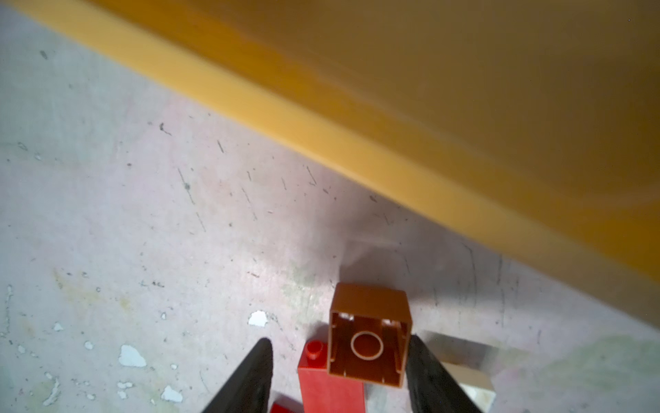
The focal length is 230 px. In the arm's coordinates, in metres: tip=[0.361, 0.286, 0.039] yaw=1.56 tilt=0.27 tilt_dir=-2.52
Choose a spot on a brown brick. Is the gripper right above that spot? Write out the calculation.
Brown brick: at (367, 342)
Going straight down, the gripper lands at: (336, 330)
Error right in the picture ≈ 0.014 m
Error up in the picture ≈ -0.005 m
Picture right, in the arm's axes = (cos(yaw), sin(yaw)) = (cos(1.56), sin(1.56)) = (0.011, 1.000)
Picture up, in the arm's axes = (-sin(yaw), cos(yaw)) = (-1.000, 0.011)
Move = error right * picture right + error up * picture up = 0.014 * (0.011, 1.000) + (-0.005) * (-1.000, 0.011) = (0.005, 0.014) m
Goal = tip + move = (0.361, 0.286) + (0.005, 0.014) = (0.366, 0.300) m
Distance to move = sqrt(0.005^2 + 0.014^2) = 0.015 m
Lined up (within 0.02 m)? 0.015 < 0.02, so yes
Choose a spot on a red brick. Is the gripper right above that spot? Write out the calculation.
Red brick: at (328, 385)
Going straight down, the gripper lands at: (336, 330)
Error right in the picture ≈ -0.005 m
Error up in the picture ≈ -0.033 m
Picture right, in the arm's axes = (cos(yaw), sin(yaw)) = (cos(1.56), sin(1.56)) = (0.011, 1.000)
Picture up, in the arm's axes = (-sin(yaw), cos(yaw)) = (-1.000, 0.011)
Move = error right * picture right + error up * picture up = -0.005 * (0.011, 1.000) + (-0.033) * (-1.000, 0.011) = (0.033, -0.005) m
Goal = tip + move = (0.361, 0.286) + (0.033, -0.005) = (0.394, 0.281) m
Distance to move = sqrt(0.033^2 + (-0.005)^2) = 0.033 m
Lined up (within 0.02 m)? 0.033 >= 0.02, so no
